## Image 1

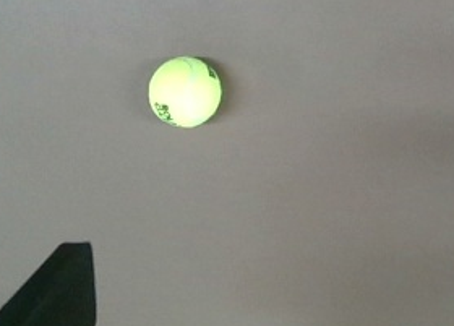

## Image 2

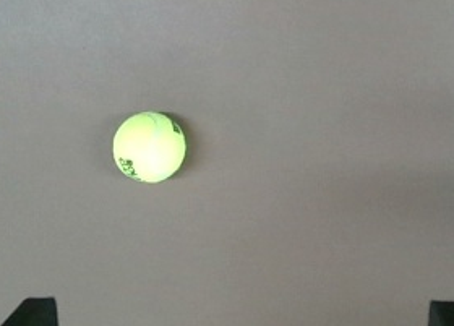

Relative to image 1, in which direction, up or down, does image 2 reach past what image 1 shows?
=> up
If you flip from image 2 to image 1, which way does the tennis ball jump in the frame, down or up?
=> up
